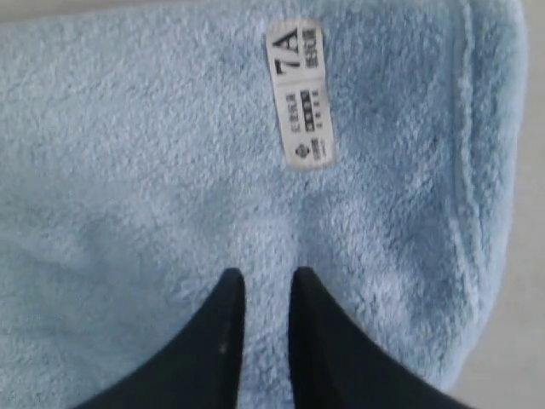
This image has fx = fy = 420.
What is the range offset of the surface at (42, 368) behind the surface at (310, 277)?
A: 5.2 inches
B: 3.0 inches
B
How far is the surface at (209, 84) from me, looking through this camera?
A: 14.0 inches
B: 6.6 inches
B
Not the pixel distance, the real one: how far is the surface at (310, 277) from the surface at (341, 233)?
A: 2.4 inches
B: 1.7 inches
A
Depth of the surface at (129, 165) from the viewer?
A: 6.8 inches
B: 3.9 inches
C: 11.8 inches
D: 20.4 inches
A
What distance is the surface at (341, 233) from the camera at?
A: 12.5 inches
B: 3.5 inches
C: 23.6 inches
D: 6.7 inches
D
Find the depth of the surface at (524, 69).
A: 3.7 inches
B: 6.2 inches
B
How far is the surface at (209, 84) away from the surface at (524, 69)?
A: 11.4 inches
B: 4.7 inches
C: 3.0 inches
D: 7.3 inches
B
